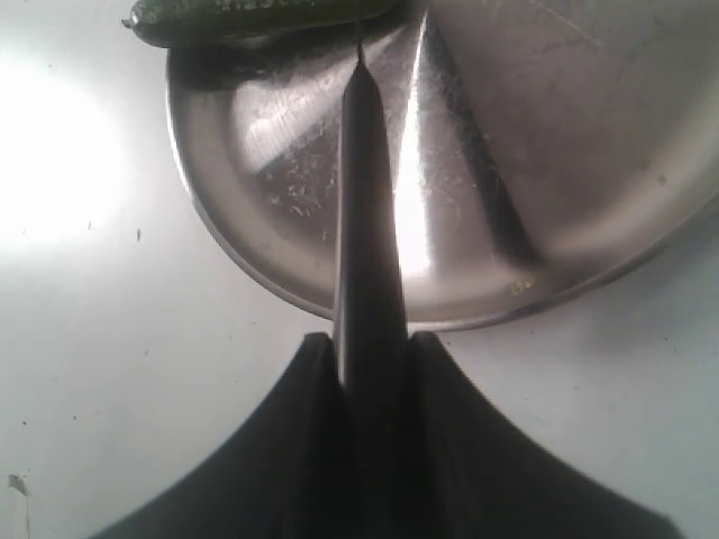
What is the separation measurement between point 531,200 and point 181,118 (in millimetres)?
168

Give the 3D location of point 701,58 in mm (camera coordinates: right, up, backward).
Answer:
(106, 58, -173)

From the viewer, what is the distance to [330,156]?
0.745 feet

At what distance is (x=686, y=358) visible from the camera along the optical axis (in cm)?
16.0

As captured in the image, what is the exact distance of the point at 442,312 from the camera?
0.190 m

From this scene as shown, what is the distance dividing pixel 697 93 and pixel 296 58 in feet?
0.511

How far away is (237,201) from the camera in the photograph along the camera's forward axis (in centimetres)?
24.3

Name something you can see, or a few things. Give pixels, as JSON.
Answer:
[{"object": "knife", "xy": [369, 202]}]

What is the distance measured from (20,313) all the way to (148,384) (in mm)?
110

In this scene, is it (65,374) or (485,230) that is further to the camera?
(65,374)

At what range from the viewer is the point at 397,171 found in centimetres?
21.2

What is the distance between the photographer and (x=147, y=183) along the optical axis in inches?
11.17

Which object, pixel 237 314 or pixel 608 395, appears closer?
pixel 608 395

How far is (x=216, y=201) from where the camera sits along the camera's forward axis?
24.5 cm

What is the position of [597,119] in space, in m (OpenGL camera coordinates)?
(0.078, 0.041, -0.183)

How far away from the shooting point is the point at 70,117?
328mm

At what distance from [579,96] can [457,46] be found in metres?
0.051

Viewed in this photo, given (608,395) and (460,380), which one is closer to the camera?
(460,380)
